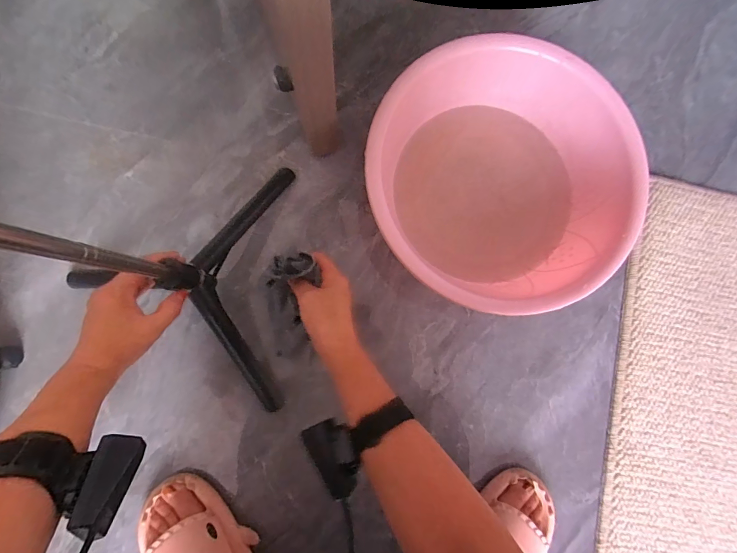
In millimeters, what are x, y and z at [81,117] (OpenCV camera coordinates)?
(-444, -245, 554)

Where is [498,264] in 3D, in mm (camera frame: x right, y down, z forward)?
(206, -19, 570)

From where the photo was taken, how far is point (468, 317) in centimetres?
56.3

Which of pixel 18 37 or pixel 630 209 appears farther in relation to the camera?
pixel 18 37

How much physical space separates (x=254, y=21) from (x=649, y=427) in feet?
2.976

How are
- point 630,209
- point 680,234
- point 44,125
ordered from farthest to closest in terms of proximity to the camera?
point 680,234 > point 44,125 > point 630,209

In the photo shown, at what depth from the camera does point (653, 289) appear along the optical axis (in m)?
0.585

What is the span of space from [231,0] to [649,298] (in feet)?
2.756

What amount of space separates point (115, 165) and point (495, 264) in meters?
0.608

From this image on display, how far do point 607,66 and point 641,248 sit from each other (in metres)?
0.342

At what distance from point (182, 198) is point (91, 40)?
30.4 cm

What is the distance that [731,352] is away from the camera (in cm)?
59.4

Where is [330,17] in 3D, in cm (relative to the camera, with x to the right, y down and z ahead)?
(-6.4, -43.5, 60.2)

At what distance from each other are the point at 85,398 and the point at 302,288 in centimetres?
22.5

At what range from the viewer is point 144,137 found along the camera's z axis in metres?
0.554

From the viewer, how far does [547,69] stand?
508 millimetres

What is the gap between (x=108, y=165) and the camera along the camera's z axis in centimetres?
54.7

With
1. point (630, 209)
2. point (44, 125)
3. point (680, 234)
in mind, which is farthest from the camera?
point (680, 234)

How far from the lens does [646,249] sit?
597 mm

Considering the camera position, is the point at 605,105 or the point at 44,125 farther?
the point at 44,125

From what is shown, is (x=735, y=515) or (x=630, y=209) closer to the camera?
(x=630, y=209)

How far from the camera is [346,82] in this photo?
0.588m

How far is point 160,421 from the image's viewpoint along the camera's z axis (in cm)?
51.0
